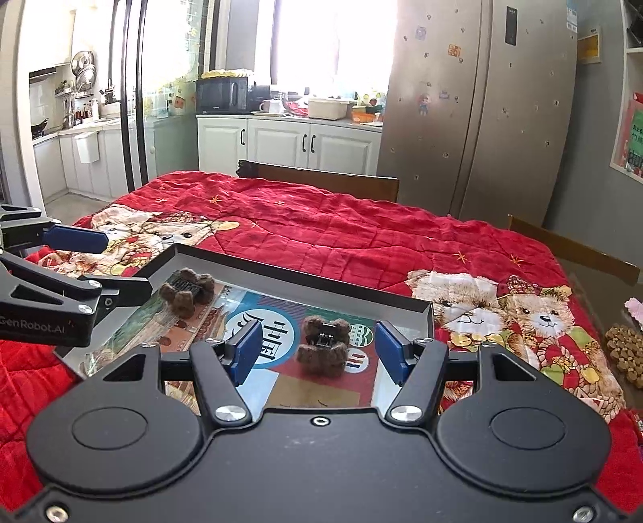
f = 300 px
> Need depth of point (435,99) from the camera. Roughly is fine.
Estimated at 4 ft.
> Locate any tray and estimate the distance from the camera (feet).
(306,278), 1 ft
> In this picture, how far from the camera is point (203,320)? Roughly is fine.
Roughly 1 ft.
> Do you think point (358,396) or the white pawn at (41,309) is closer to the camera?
I don't see any white pawn in this image.
